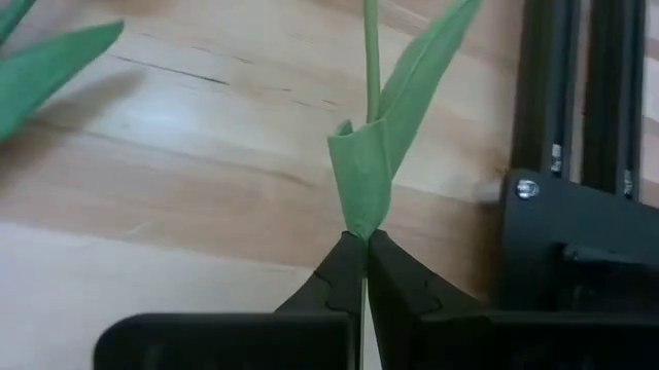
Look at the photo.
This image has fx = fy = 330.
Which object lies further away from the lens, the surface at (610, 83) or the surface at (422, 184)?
surface at (610, 83)

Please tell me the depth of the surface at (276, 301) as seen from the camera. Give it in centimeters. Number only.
13

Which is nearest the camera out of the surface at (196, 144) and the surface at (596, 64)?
surface at (196, 144)

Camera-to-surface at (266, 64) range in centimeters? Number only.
14

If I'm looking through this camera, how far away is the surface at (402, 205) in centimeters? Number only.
15

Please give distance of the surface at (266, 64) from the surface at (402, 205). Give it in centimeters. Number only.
9

